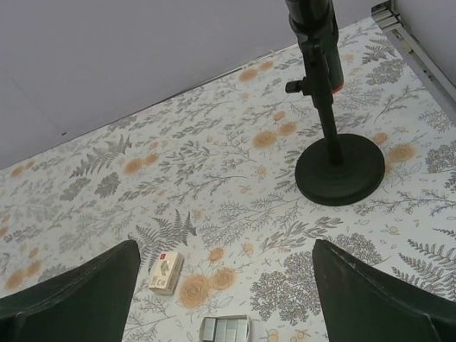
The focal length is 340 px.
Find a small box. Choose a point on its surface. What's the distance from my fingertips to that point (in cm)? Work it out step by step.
Where the fingertips would meet: at (225, 248), depth ≈ 14.9 cm
Small box: at (165, 275), depth ≈ 44.3 cm
Ahead = object depth − fingertip depth = 44.3 − 14.9 = 29.4 cm
Right of the fingertips ≈ -8.1 cm
Down from the fingertips ≈ 7.2 cm
Total distance = √(ahead² + right² + down²) = √(29.4² + (-8.1)² + 7.2²) = 31.3 cm
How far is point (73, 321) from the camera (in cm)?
8.8
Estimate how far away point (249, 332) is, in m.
0.37
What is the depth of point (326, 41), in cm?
32.6
